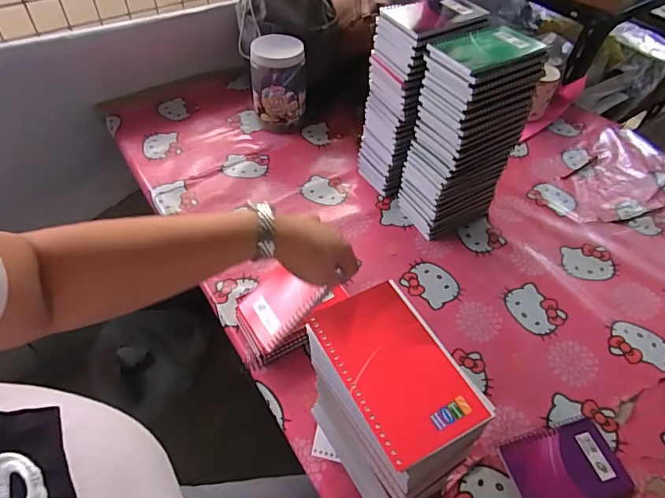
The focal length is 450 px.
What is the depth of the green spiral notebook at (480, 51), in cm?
57.0
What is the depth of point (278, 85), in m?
0.827
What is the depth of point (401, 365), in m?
0.330
